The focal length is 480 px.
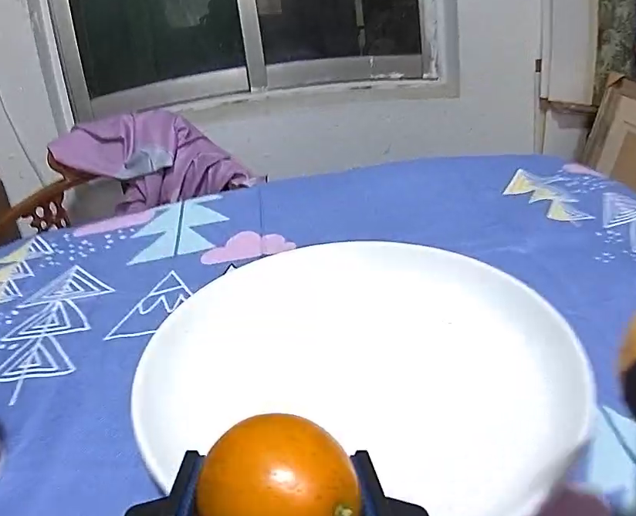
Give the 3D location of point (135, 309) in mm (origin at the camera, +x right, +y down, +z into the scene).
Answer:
(-152, 40, 376)

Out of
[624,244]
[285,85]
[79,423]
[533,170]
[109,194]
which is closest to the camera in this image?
[79,423]

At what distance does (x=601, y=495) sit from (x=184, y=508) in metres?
0.223

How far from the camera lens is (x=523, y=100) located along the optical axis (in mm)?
1395

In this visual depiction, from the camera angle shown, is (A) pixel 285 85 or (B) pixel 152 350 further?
(A) pixel 285 85

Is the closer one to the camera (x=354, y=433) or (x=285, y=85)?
(x=354, y=433)

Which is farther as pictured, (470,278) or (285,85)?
(285,85)

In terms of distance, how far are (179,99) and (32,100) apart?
44.3cm

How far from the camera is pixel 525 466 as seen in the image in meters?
0.204

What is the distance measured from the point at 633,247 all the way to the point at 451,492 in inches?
14.49

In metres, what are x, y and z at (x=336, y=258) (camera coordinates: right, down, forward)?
(0.014, 0.000, 0.363)

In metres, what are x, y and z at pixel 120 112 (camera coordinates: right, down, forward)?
(-0.589, -0.471, 1.336)

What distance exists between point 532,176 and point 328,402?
45.1 cm

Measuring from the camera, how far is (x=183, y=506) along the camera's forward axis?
0.087 m

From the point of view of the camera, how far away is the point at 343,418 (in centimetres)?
25.3

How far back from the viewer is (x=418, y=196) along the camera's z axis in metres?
0.521

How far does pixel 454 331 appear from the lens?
313mm

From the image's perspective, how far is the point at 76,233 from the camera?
0.507 m

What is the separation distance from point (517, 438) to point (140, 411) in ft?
0.664

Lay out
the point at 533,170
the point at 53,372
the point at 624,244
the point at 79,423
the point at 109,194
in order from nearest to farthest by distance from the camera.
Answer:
the point at 79,423 < the point at 53,372 < the point at 624,244 < the point at 533,170 < the point at 109,194

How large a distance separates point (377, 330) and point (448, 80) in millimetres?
1290

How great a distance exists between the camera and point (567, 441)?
0.642 ft

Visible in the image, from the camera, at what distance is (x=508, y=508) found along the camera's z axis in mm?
173
